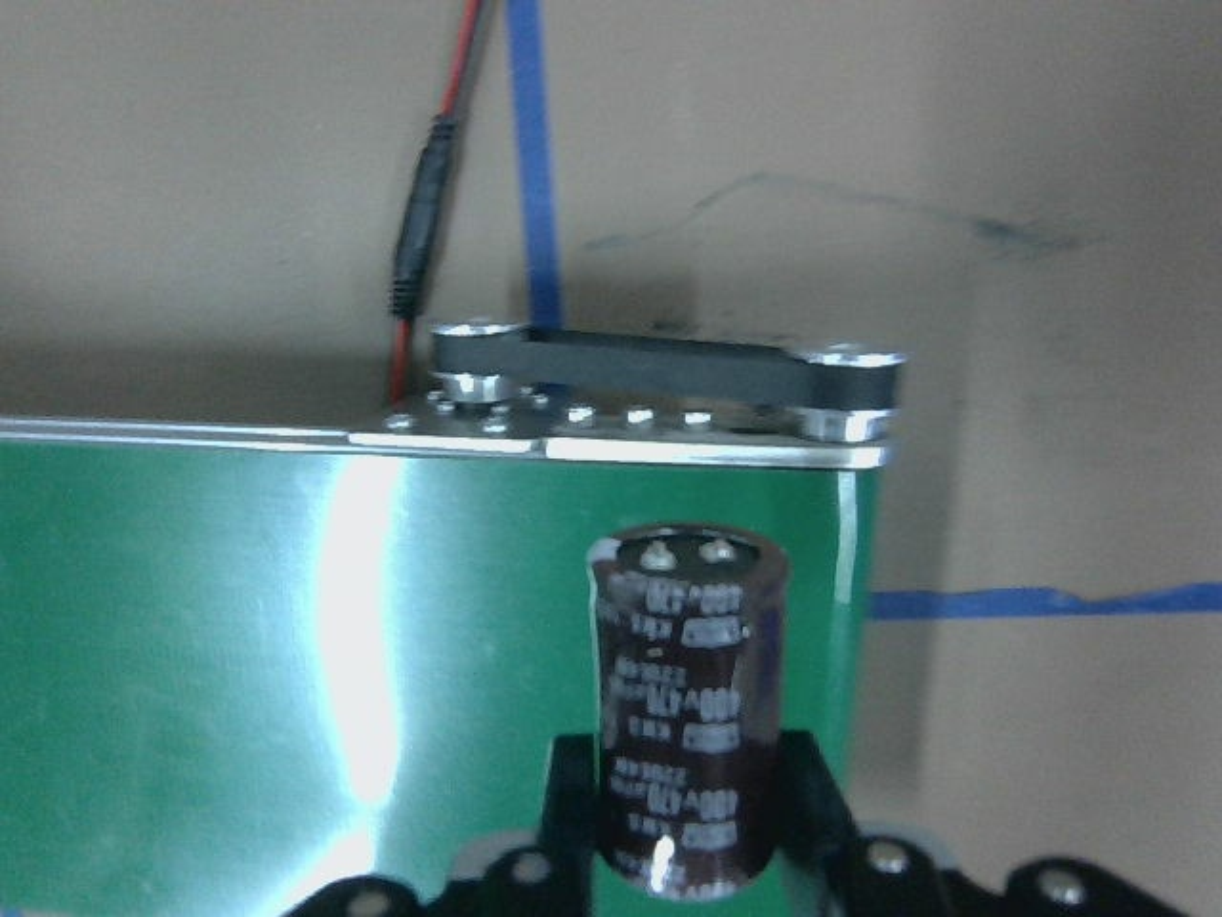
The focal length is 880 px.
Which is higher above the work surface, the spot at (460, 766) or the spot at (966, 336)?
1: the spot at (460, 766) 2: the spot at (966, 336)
1: the spot at (460, 766)

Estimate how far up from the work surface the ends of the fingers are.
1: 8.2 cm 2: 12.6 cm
2: 12.6 cm

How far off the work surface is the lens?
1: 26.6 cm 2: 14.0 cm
1: 26.6 cm

